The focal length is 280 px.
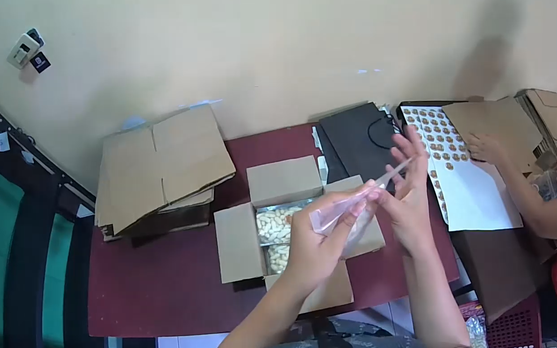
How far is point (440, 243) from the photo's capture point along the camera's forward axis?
657mm

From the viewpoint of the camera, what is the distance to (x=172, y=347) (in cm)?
125.7

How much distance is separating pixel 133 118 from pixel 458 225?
1097mm

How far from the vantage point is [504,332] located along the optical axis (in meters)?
0.619

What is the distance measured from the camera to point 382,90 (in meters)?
0.897

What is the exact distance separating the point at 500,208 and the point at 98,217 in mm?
1268

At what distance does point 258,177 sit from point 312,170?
0.145 m

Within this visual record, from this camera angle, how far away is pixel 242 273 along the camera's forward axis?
0.623 metres

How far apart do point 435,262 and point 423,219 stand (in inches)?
2.53

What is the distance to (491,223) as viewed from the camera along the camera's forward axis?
0.641 metres

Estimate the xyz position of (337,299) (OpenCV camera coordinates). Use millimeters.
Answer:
(129, 271, 542)

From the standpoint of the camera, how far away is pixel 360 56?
784 mm

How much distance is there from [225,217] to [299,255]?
439mm

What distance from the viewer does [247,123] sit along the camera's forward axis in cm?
93.2

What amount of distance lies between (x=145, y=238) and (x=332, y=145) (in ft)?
2.270

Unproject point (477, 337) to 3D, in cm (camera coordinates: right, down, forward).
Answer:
(76.1, 59.9, 70.0)

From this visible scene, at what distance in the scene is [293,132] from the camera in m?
0.990

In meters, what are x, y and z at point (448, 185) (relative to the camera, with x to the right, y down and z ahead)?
(0.525, 0.021, 0.734)
